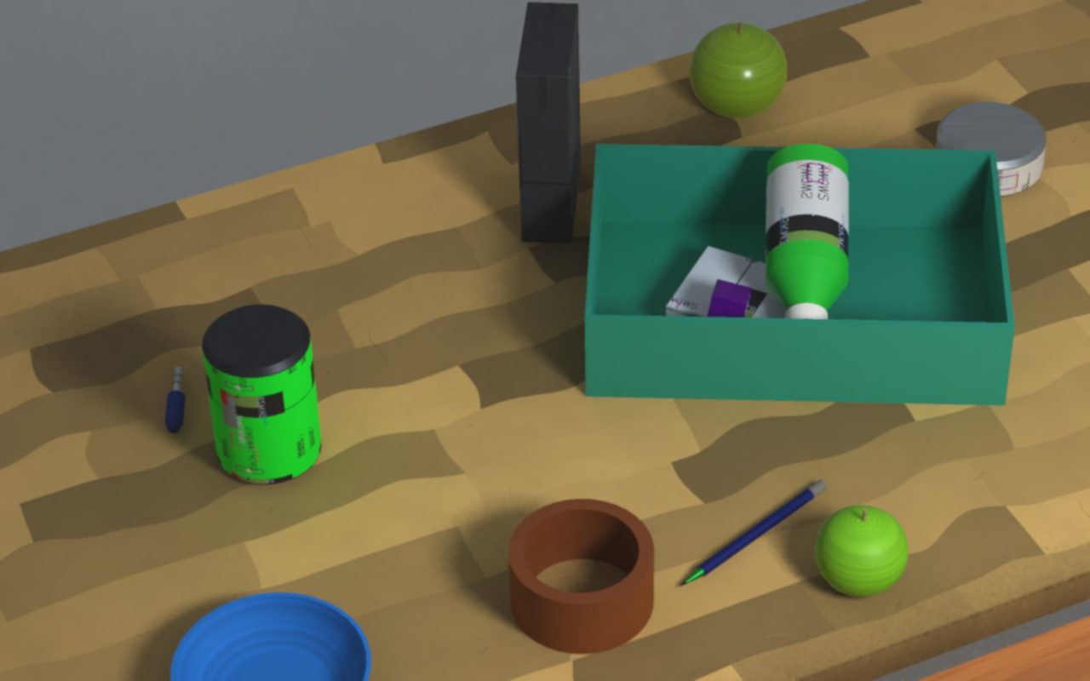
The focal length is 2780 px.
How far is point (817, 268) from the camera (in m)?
1.977
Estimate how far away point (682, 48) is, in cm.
338.9
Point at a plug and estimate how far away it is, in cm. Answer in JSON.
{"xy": [175, 403], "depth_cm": 198.6}
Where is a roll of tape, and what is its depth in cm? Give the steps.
Pixel: (579, 611)
Edges: (581, 499), (581, 653)
Apparent size = 653 − 499 = 154 px
True size ≈ 10.6 cm
Distance = focal length × true size / apparent size = 2780 × 10.6 / 154 = 191.4 cm
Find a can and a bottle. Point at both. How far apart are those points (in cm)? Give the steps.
Can: at (262, 393), depth ≈ 187.8 cm
Bottle: at (806, 229), depth ≈ 198.9 cm
Difference in the image plane ≈ 39.6 cm
Depth difference = 198.9 − 187.8 = 11.1 cm
Total distance = √(difference in the image plane² + depth difference²) = √(39.6² + 11.1²) = 41.1 cm
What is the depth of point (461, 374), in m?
2.021
